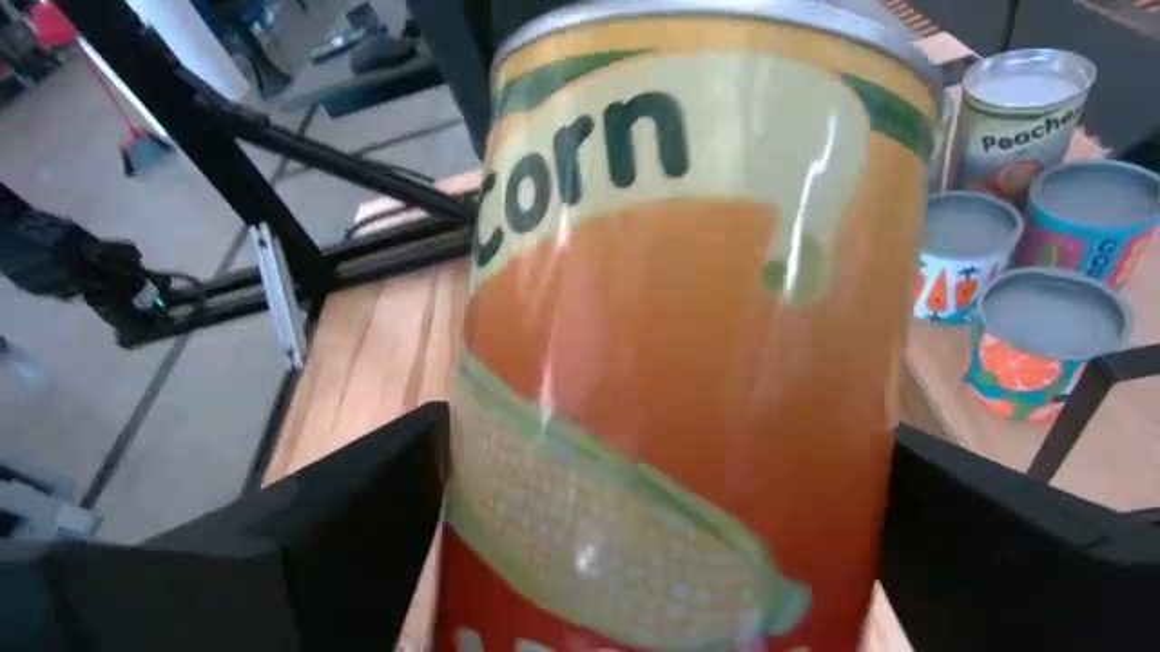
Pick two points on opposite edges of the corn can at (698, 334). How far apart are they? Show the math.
True size: about 5.9 cm
Opposite edges: (467, 307), (899, 358)
Apparent size = sqrt((899 - 467)^2 + (358 - 307)^2) = 435 px
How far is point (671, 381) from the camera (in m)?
0.07
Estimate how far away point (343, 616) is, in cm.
6.9
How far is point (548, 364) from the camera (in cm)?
7.3
